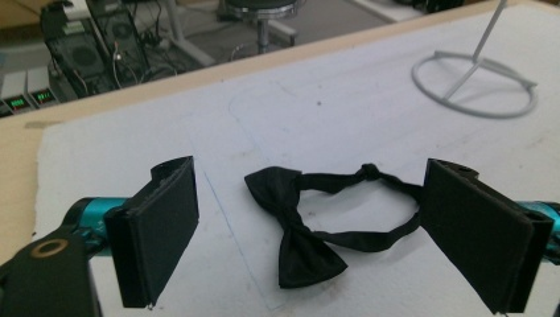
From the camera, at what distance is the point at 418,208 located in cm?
22.6

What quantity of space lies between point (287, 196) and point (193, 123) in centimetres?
14.0

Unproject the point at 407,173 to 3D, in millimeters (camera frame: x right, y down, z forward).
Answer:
(111, 13, 251)

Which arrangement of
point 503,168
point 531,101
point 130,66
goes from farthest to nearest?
point 130,66 → point 531,101 → point 503,168

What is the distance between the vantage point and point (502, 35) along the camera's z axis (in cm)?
44.5

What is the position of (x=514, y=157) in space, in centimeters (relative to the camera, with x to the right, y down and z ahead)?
(21.8, -0.1, 26.5)

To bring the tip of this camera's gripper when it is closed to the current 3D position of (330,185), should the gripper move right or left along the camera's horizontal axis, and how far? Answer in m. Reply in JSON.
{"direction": "right", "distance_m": 0.031}

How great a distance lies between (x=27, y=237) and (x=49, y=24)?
1.289 m

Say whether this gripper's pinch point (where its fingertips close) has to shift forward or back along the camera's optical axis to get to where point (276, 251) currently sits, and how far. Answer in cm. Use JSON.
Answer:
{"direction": "forward", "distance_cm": 8.8}

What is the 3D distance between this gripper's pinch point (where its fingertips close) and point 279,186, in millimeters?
107

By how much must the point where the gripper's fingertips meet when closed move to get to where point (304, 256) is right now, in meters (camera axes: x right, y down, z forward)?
(0.006, 0.057, 0.073)

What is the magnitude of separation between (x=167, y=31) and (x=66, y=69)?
86.4 centimetres

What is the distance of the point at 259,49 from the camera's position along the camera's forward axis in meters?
1.399

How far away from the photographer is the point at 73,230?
0.232 ft

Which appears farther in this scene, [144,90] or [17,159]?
[144,90]

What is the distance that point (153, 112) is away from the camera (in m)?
0.306

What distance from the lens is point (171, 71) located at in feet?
5.124

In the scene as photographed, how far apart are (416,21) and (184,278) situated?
564 millimetres

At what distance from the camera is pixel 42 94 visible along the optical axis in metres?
1.104

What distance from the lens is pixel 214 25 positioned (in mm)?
1999

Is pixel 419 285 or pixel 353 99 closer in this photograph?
pixel 419 285

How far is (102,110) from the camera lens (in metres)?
0.338

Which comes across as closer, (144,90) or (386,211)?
(386,211)

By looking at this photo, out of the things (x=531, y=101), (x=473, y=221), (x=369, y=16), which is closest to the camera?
(x=473, y=221)

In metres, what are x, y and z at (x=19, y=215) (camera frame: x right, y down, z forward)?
(-0.208, 0.046, 0.226)

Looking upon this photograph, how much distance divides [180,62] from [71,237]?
68.96 inches

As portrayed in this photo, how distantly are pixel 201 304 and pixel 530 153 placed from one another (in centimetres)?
31.4
